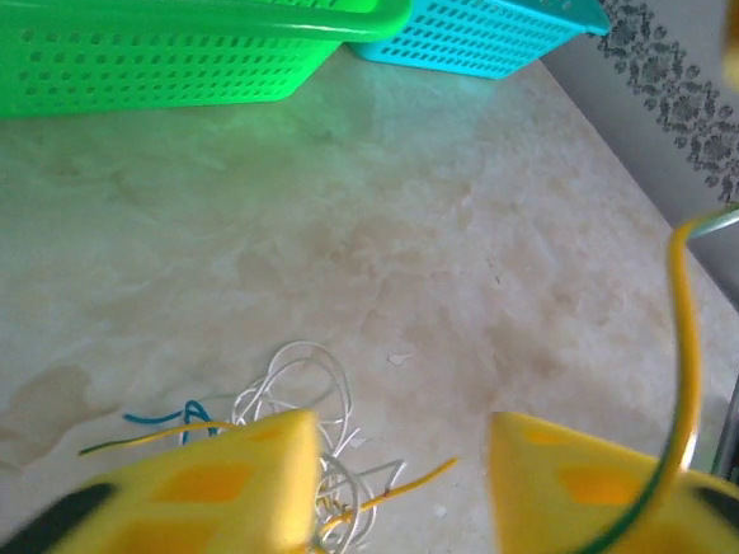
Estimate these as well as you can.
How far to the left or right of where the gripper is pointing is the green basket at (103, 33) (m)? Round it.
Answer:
Approximately 0.10 m to the left.
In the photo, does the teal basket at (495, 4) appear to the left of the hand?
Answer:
No
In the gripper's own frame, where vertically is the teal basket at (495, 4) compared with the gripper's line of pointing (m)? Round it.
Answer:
The teal basket at (495, 4) is 0.08 m up.
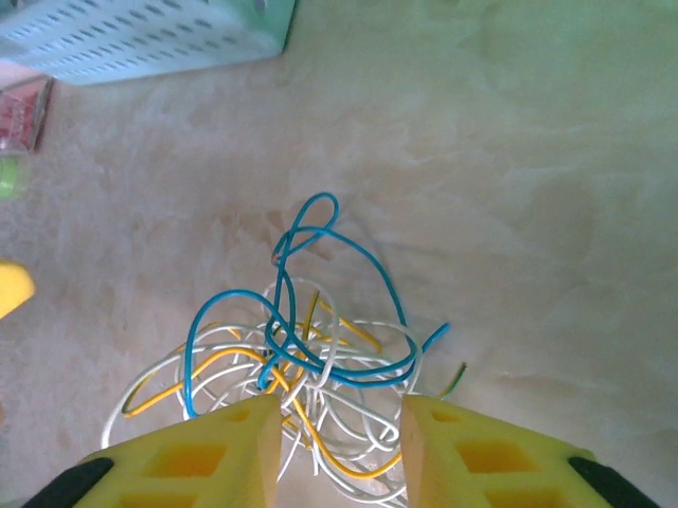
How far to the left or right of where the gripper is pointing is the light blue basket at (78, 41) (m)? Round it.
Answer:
Approximately 0.15 m to the left.
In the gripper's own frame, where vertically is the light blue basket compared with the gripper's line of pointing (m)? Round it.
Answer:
The light blue basket is 0.08 m up.
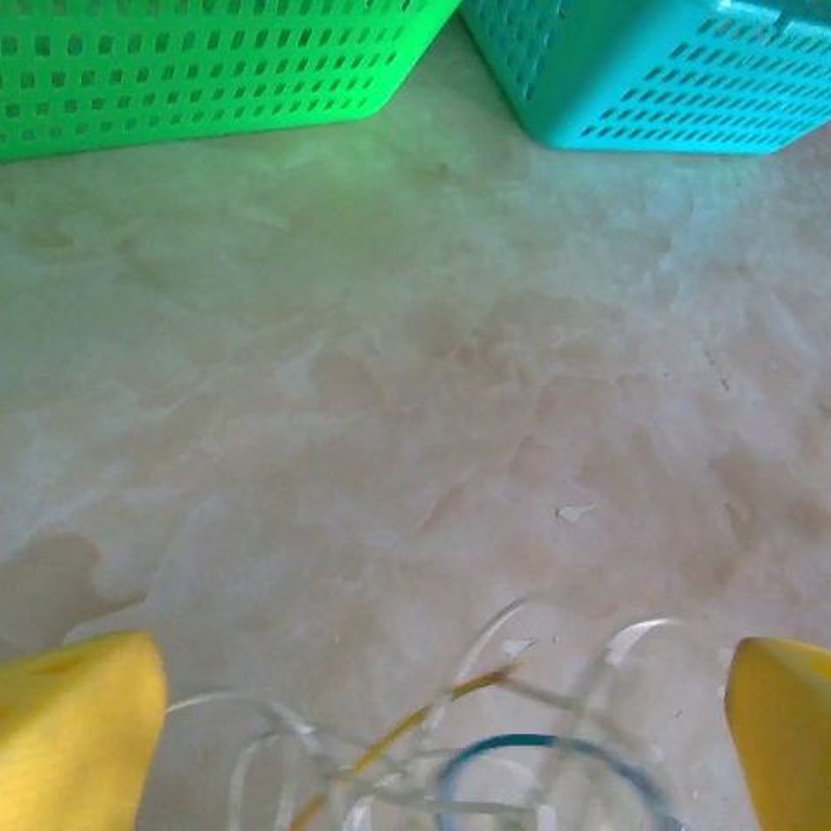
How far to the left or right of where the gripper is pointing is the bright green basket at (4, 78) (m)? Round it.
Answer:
Approximately 0.11 m to the left.
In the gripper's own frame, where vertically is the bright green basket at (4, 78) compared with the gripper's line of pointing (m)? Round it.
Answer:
The bright green basket at (4, 78) is 0.07 m up.
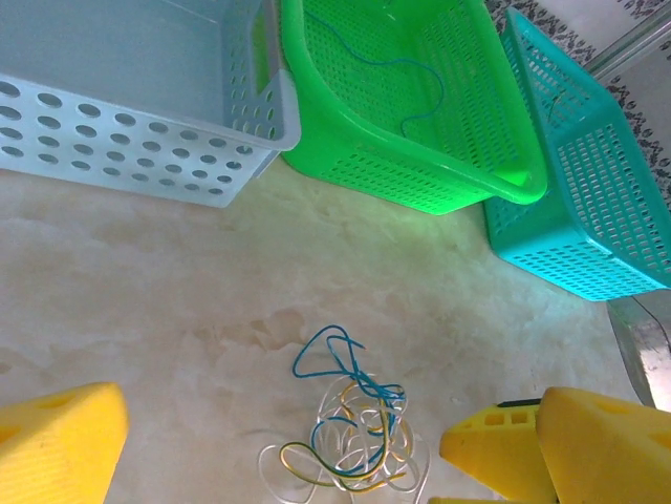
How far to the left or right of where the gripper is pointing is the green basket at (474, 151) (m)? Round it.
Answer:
Approximately 0.15 m to the right.
